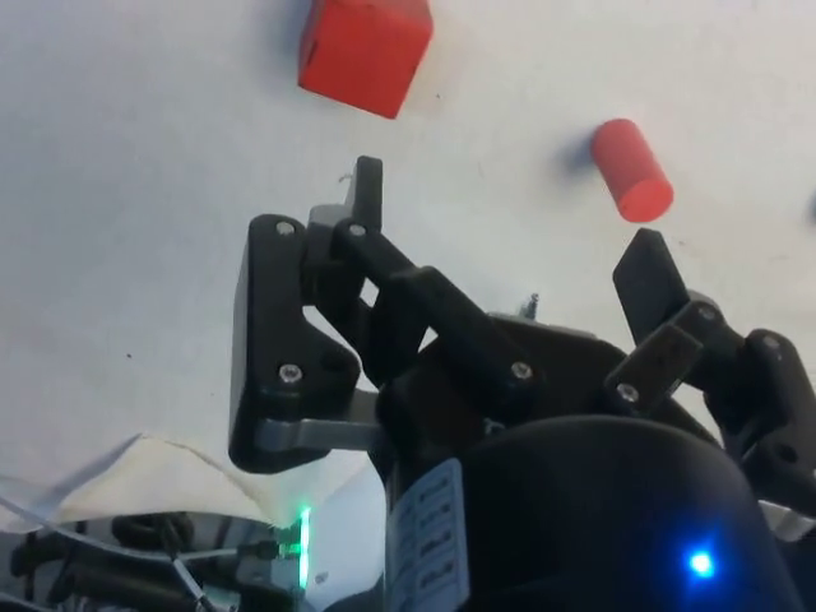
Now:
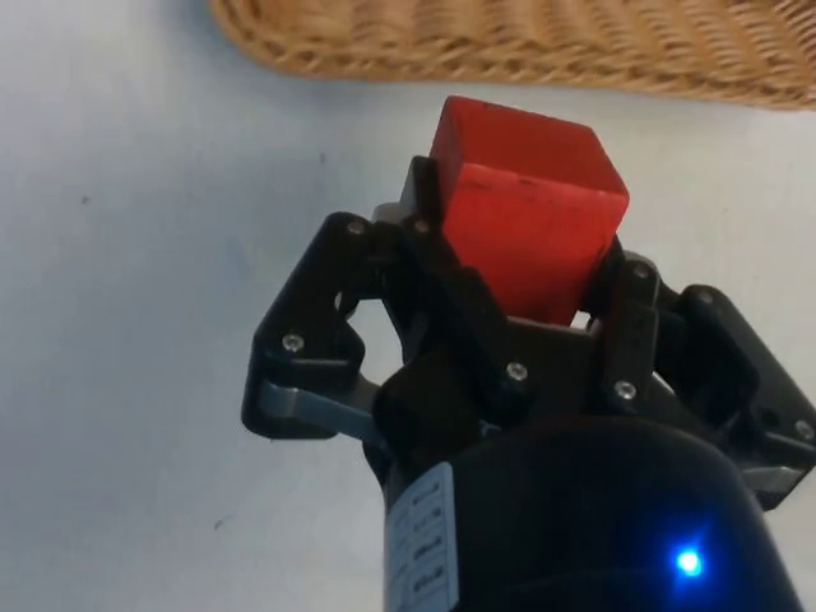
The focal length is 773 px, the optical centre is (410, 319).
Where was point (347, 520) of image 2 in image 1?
[467, 219]
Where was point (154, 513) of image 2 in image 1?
[286, 144]
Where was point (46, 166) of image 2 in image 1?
out of view
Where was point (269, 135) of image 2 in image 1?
out of view
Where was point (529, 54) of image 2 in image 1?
out of view
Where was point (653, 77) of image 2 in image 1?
out of view
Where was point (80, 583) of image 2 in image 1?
[178, 204]
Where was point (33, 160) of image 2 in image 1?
out of view
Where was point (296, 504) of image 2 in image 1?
[428, 183]
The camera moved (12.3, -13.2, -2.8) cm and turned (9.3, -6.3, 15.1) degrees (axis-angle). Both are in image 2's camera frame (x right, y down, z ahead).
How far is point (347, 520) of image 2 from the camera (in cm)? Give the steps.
Match in image 1: (467, 219)
Lens distortion: small
Without the rotation = (467, 219) rotated by (-9.3, 6.3, -15.1) degrees = (540, 321)
Disparity in y = 321 − 520 = -199 px
Pixels from centre = 321 − 319 = 2 px
Depth = (focal length × move down − pixels from centre × move ahead) / disparity = (773 × (-13.2) − 2 × (-2.8)) / (-199) = (-10203.6 − (-5.6)) / (-199) = -10198 / (-199) = 51.2 cm
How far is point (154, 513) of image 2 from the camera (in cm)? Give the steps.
Match in image 1: (286, 144)
Lens distortion: small
Without the rotation = (286, 144) rotated by (-9.3, 6.3, -15.1) degrees = (349, 298)
Disparity in y = 298 − 513 = -215 px
Pixels from centre = 298 − 319 = -21 px
Depth = (focal length × move down − pixels from centre × move ahead) / disparity = (773 × (-13.2) − (-21) × (-2.8)) / (-215) = (-10203.6 − 58.8) / (-215) = -10262.4 / (-215) = 47.7 cm
